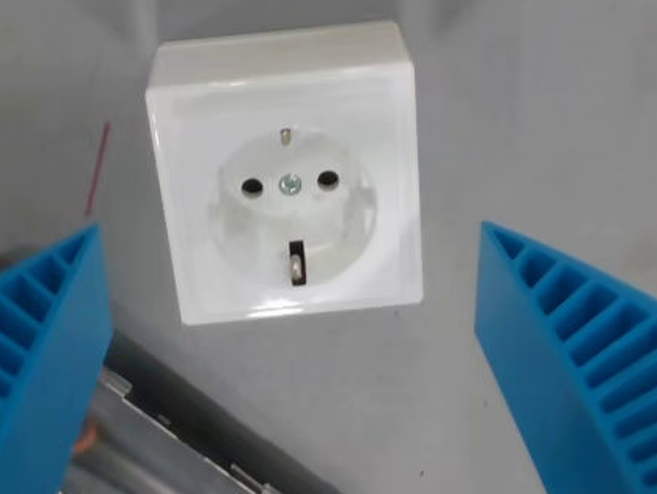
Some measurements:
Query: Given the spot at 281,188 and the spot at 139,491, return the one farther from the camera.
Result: It would be the spot at 139,491.
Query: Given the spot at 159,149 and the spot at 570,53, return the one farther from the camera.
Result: It would be the spot at 570,53.
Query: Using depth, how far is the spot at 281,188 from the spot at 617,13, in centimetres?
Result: Roughly 10.2 cm in a straight line.
